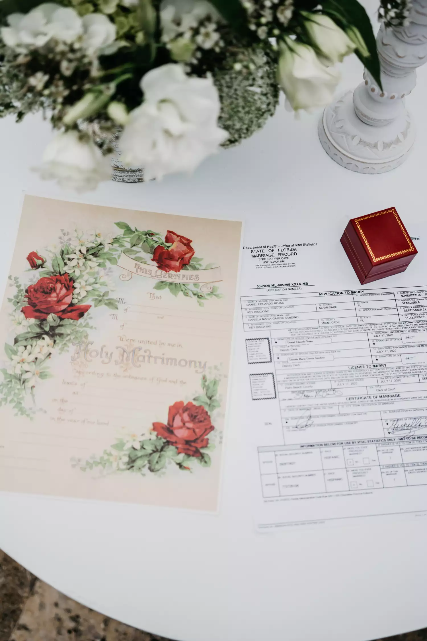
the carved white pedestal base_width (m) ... 0.097
